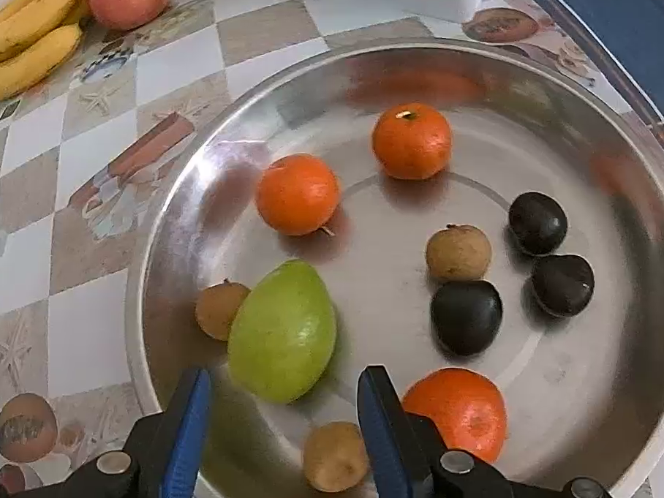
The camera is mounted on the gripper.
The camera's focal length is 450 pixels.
[INFO] the green mango at pixel x=284, y=327 - width: 4 cm.
[INFO] the green mango at pixel x=284, y=327 depth value: 15 cm.
[INFO] the small brown fruit at pixel x=458, y=251 depth from viewpoint: 16 cm.
[INFO] depth reading for the tangerine at pixel x=410, y=135: 18 cm.
